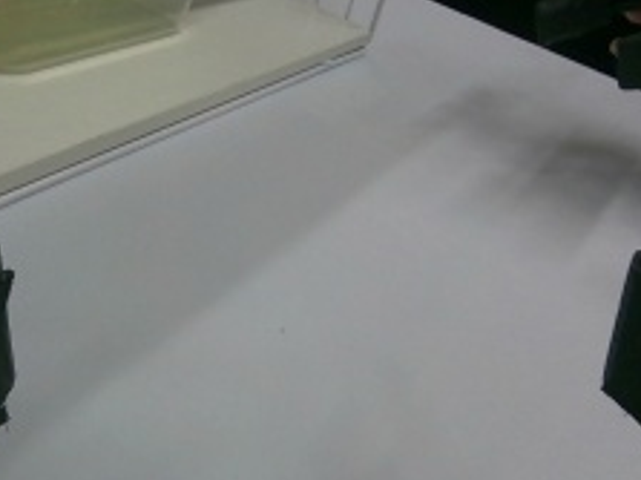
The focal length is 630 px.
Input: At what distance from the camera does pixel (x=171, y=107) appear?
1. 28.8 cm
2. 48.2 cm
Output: 1
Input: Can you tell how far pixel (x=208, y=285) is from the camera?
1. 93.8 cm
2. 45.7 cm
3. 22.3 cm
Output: 3
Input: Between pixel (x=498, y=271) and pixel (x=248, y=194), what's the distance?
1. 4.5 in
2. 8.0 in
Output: 1
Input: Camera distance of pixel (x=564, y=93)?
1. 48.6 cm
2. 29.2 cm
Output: 1
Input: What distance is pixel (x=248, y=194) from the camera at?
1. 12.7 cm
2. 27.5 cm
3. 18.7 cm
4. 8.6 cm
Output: 2
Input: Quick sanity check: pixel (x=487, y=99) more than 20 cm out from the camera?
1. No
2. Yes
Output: 2
